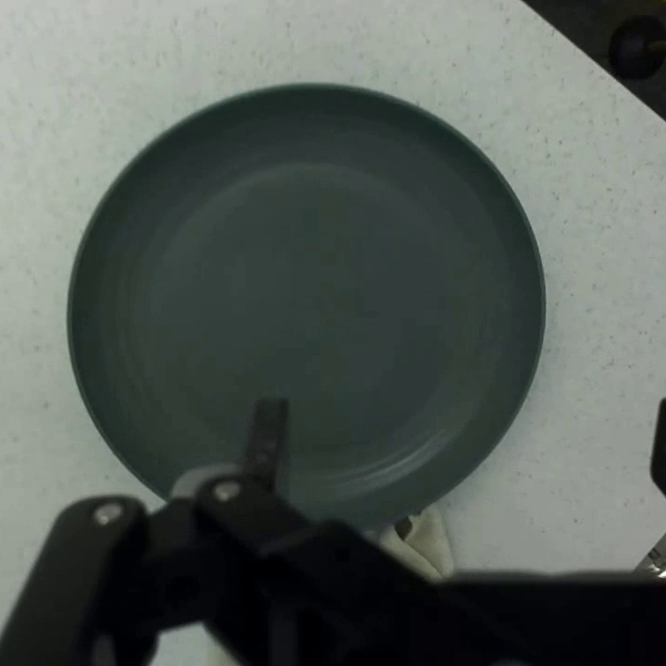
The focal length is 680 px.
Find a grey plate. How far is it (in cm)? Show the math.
Position in the image: (308, 269)
Edge pixels: (75, 264), (542, 335)
Span in pixels = √((542 − 75)² + (335 − 264)²) = 472 px
Real span ≈ 25.5 cm
Depth = focal length × real span / span in pixels = 680 × 25.5 / 472 = 36.7 cm
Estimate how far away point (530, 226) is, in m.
0.360
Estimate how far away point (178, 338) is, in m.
0.385
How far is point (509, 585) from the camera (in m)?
0.094
